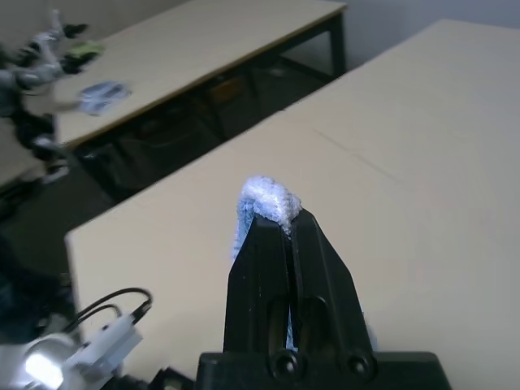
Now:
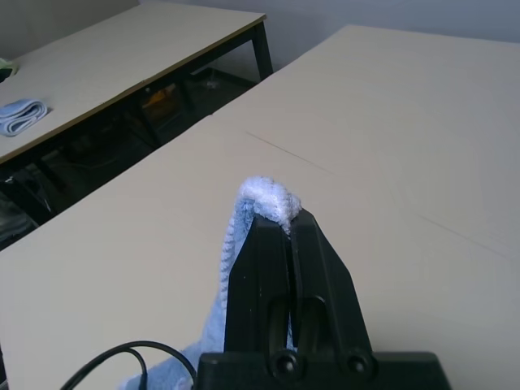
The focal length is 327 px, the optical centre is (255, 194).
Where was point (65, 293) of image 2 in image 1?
[136, 275]
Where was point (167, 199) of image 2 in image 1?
[235, 195]
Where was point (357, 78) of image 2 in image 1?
[447, 83]
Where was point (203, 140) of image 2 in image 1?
[273, 137]
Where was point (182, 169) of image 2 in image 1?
[251, 166]
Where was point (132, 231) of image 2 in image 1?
[200, 223]
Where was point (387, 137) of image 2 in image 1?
[478, 155]
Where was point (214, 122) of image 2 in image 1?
[286, 119]
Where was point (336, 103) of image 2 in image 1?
[420, 110]
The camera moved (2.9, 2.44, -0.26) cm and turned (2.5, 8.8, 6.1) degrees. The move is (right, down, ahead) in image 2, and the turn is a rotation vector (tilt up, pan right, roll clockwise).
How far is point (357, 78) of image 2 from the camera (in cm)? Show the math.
In image 1: (447, 83)
Lens distortion: small
With the camera's turn undone = (447, 83) rotated by (-2.5, -8.8, -6.1) degrees = (372, 90)
Shift in x = 372 - 357 = 15 px
Pixels from centre = 372 - 255 = 117 px
Depth = (focal length · move right - pixels from centre · move ahead) / shift = (327 · 2.9 - 117 · (-0.26)) / 15 = (948.3 - (-30.42)) / 15 = 978.72 / 15 = 65.2 cm
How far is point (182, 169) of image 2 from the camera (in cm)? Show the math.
In image 1: (251, 166)
Lens distortion: small
With the camera's turn undone = (251, 166) rotated by (-2.5, -8.8, -6.1) degrees = (198, 183)
Shift in x = 198 - 182 = 16 px
Pixels from centre = 198 - 255 = -57 px
Depth = (focal length · move right - pixels from centre · move ahead) / shift = (327 · 2.9 - (-57) · (-0.26)) / 16 = (948.3 - 14.82) / 16 = 933.48 / 16 = 58.3 cm
